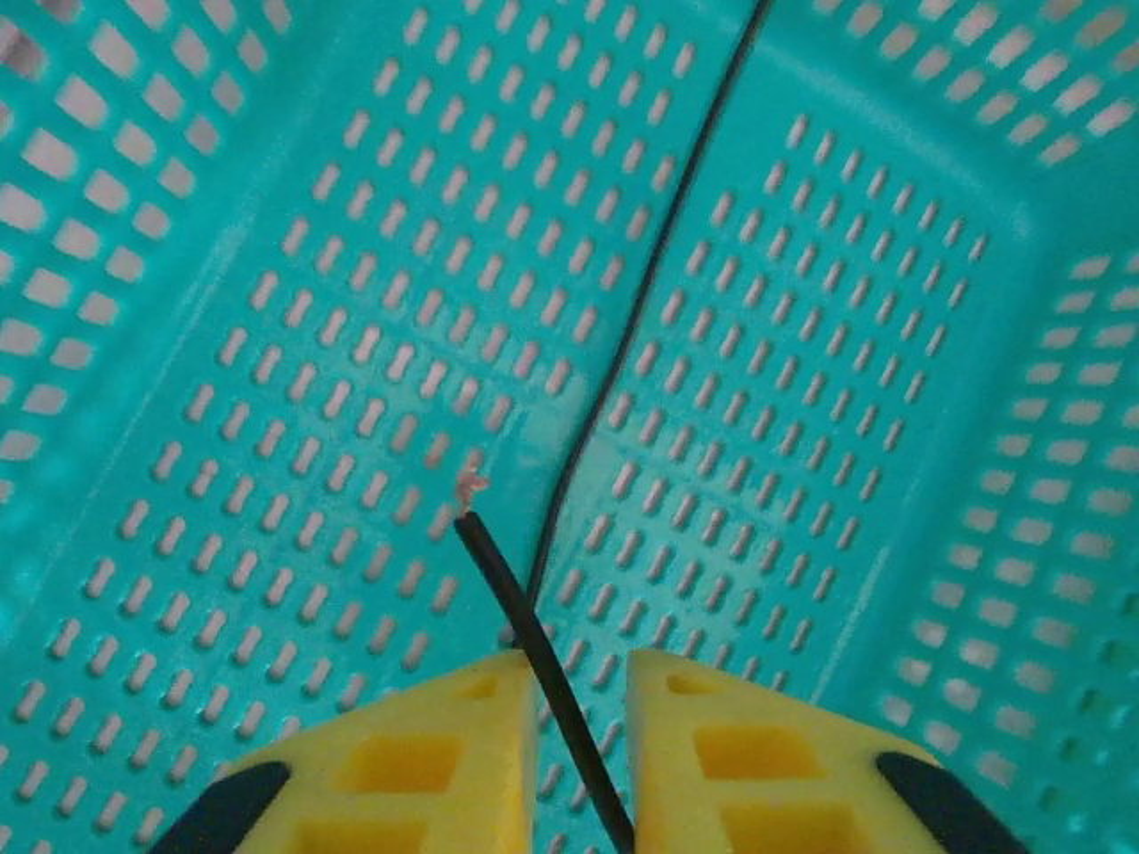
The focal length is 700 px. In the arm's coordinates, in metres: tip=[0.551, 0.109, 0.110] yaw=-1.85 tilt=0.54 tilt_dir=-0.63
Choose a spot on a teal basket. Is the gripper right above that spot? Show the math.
Teal basket: pixel (326, 248)
Going straight down, the gripper lands at: (515, 588)
Error right in the picture: about -0.046 m
Error up in the picture: about 0.083 m
Picture right, in the arm's axes = (cos(yaw), sin(yaw)) = (cos(-1.85), sin(-1.85)) = (-0.276, -0.961)
Picture up, in the arm's axes = (-sin(yaw), cos(yaw)) = (0.961, -0.276)
Move = error right * picture right + error up * picture up = -0.046 * (-0.276, -0.961) + 0.083 * (0.961, -0.276) = (0.092, 0.021) m
Target = tip + move = (0.551, 0.109) + (0.092, 0.021) = (0.643, 0.130) m
Length of the move = sqrt(0.092^2 + 0.021^2) = 0.094 m
Lined up (within 0.02 m)? 0.094 >= 0.02, so no
